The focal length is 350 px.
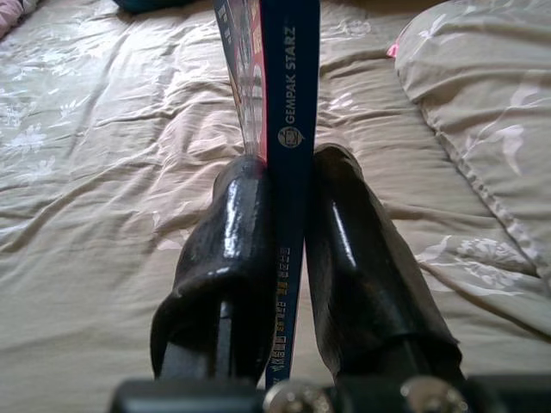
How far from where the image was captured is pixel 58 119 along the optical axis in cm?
63.4

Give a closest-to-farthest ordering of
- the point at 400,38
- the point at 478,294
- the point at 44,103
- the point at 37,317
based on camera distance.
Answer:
the point at 478,294 → the point at 37,317 → the point at 400,38 → the point at 44,103

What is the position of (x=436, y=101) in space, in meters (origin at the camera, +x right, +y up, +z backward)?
(0.221, 0.139, -0.458)

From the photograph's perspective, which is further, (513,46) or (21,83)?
(21,83)

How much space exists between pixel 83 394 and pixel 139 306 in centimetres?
8.8

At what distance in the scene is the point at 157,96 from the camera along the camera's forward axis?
64.5cm

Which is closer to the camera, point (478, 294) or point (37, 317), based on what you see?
point (478, 294)

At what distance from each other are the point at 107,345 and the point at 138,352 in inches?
1.38

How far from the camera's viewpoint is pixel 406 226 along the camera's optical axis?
38.4cm

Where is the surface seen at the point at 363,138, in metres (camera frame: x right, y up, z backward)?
(0.135, 0.098, -0.508)

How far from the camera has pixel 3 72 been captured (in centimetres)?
78.5

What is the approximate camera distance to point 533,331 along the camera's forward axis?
0.942 feet

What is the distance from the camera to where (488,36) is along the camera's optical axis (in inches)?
17.30

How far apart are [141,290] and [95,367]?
0.082 m

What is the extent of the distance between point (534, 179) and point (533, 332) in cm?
13.7

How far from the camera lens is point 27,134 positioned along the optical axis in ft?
2.002

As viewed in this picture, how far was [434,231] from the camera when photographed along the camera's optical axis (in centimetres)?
37.2

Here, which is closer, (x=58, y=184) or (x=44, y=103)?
(x=58, y=184)

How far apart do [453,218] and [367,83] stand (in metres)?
0.314

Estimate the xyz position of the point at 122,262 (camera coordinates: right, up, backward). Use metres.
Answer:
(-0.175, -0.069, -0.401)

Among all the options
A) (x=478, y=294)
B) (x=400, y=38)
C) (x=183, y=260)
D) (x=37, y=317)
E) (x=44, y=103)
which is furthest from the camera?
(x=44, y=103)

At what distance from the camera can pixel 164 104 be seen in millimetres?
625

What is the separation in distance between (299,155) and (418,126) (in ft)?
1.618
